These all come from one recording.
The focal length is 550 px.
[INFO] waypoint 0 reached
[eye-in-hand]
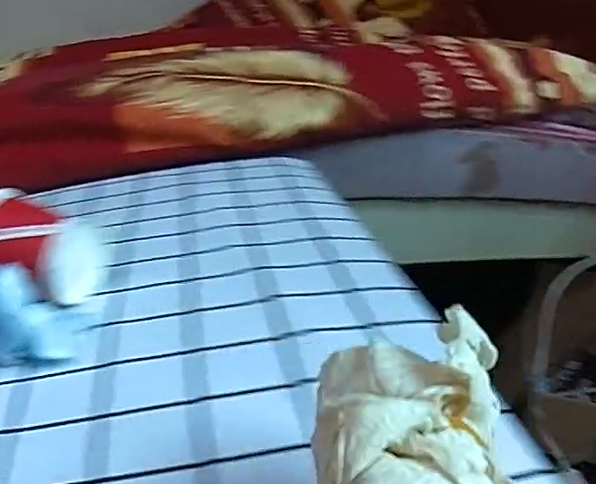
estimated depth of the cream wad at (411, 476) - 87 millimetres
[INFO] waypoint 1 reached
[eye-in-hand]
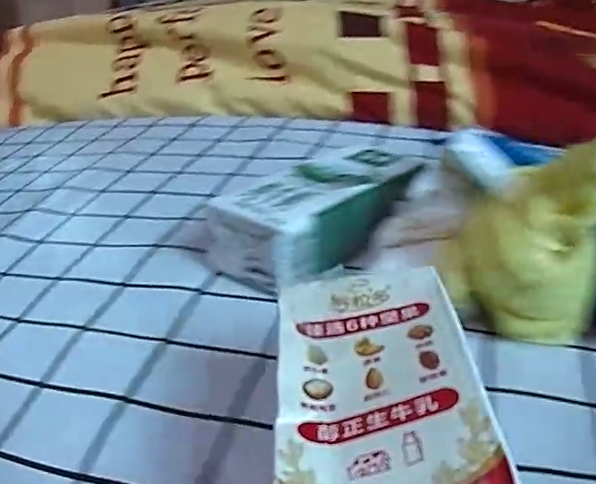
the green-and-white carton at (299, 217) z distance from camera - 248 millimetres
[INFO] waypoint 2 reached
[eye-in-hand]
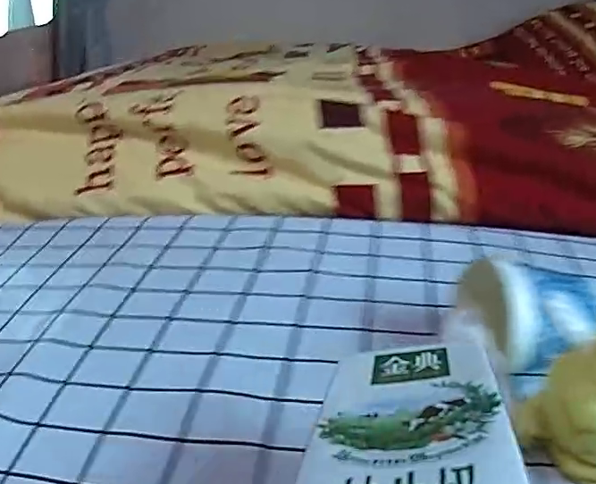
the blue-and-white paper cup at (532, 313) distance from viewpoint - 269 millimetres
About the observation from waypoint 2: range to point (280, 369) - 315 millimetres
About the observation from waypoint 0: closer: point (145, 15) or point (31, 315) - point (31, 315)
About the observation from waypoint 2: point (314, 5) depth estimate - 1862 millimetres
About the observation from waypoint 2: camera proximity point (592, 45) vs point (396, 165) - point (396, 165)
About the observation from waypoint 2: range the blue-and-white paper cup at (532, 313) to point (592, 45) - 1414 millimetres
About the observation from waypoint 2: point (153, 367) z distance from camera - 319 millimetres
